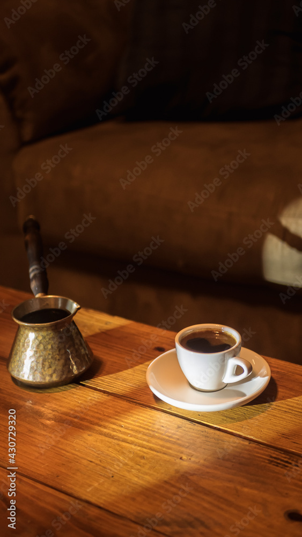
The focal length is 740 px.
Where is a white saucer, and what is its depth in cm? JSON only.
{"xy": [205, 401], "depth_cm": 68.5}
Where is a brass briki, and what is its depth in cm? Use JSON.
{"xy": [46, 328], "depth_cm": 70.4}
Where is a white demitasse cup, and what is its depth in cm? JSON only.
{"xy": [211, 362], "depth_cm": 68.1}
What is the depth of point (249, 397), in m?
0.681
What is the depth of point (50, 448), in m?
0.643
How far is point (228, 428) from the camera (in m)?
0.657
